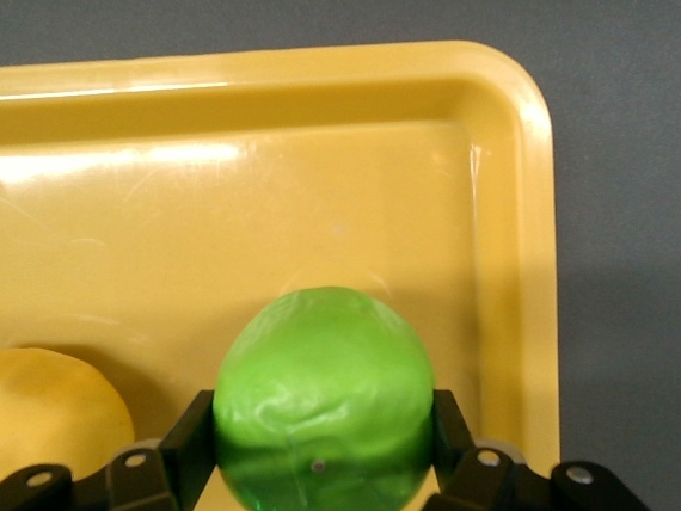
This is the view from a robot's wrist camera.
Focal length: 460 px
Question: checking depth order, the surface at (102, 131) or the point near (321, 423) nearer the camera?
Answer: the point near (321, 423)

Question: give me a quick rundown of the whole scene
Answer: A shiny green round object sits between two black gripper fingers at the bottom of the view. A yellow rounded object is partly visible at the lower left. Both are over a glossy yellow tray with a rounded corner, on a dark grey surface.

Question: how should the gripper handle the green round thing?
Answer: gentle, even squeeze from both sides

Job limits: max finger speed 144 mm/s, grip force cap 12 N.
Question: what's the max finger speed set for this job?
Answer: The max finger speed is 144 mm/s.

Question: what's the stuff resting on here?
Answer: yellow tray on a dark grey surface

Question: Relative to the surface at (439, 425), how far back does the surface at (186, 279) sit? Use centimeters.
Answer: 7.0 centimetres

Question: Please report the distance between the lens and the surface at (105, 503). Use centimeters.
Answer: 10.4 centimetres

